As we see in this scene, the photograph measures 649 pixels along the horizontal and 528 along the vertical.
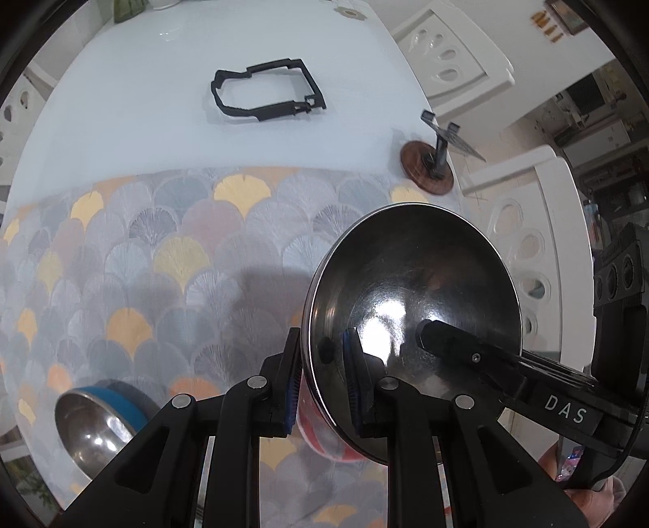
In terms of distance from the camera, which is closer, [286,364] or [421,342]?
[286,364]

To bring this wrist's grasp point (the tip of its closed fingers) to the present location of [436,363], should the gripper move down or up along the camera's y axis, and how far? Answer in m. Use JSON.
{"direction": "down", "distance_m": 0.028}

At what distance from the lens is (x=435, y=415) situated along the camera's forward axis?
0.065m

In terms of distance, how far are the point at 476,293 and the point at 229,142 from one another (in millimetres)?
278

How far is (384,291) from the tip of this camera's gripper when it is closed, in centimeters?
5.0

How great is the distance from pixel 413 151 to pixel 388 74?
0.191 meters

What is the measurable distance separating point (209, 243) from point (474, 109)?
51.1cm

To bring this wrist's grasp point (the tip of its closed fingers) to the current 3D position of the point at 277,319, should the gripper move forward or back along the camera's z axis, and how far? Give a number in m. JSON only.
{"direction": "forward", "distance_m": 0.092}

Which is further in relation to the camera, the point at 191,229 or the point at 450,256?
the point at 191,229

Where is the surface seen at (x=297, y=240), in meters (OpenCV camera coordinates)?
(-0.023, -0.029, 0.236)

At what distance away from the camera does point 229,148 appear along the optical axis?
0.781 ft

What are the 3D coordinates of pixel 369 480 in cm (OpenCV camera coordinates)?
(5.9, 25.9, 22.2)

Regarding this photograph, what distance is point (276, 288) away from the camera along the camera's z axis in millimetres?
226

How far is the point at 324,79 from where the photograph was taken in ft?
0.945

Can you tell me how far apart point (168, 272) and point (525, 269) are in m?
0.462

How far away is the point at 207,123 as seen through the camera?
234 mm

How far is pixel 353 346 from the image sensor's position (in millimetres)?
102

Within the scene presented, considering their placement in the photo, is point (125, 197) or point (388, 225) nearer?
point (388, 225)

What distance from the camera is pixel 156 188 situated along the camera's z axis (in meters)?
0.202

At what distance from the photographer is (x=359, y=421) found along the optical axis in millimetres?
68

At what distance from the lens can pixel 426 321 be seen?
0.507ft

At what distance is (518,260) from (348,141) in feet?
1.019

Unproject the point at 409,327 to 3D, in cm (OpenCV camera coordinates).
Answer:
(5.8, 3.7, 15.6)

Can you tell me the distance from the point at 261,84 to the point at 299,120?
0.085 metres

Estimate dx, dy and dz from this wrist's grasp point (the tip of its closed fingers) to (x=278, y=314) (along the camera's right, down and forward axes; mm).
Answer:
(-40, 5, 93)

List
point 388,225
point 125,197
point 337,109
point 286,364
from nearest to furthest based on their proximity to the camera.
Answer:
point 286,364, point 388,225, point 125,197, point 337,109

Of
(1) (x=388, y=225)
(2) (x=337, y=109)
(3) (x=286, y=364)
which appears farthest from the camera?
(2) (x=337, y=109)
